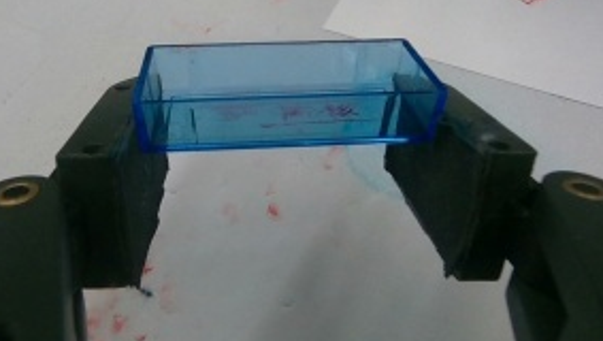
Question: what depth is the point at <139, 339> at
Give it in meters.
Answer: about 0.138 meters

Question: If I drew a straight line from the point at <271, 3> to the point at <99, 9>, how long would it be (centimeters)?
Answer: about 8.4 centimeters

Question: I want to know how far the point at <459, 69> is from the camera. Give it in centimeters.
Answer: about 16.9 centimeters

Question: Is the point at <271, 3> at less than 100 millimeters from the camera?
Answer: no

